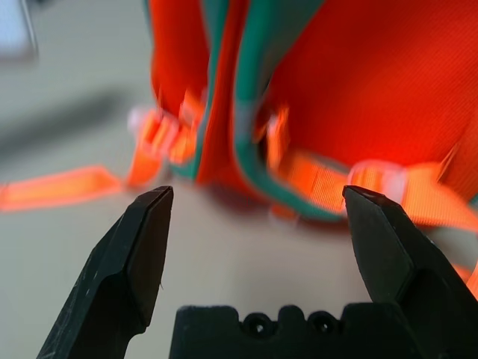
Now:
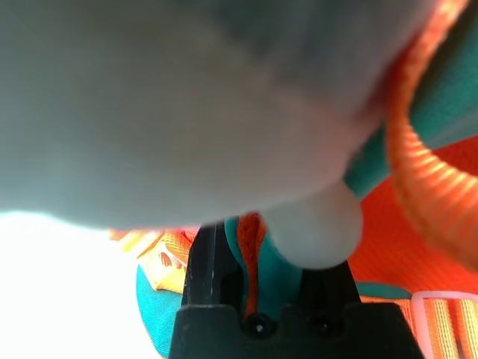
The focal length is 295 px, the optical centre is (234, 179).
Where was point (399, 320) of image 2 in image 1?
on the gripper
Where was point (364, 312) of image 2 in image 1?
on the gripper
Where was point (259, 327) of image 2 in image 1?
on the gripper
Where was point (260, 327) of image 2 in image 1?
on the gripper
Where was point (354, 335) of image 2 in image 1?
on the gripper
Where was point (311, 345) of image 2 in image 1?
on the gripper
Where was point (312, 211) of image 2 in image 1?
out of view
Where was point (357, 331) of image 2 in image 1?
on the gripper
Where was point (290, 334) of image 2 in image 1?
on the gripper
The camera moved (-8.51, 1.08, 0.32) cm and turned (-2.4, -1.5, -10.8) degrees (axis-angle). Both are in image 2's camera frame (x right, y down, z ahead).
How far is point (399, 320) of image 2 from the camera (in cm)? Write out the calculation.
Match in image 1: it moves with the camera, so can't triangulate
Estimated depth: about 6.2 cm
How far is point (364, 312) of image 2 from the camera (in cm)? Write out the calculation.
Match in image 1: it moves with the camera, so can't triangulate
Estimated depth: about 6.4 cm
